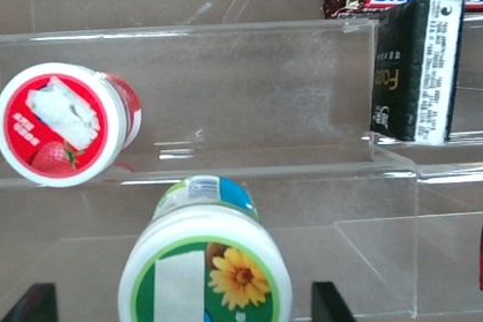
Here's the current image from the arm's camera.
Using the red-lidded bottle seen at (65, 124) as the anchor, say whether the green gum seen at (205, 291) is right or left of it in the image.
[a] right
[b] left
[a] right
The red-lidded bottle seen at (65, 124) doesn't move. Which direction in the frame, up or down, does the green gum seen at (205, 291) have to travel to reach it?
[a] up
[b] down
[a] up
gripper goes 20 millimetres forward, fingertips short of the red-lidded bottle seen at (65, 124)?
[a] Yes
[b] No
[a] Yes
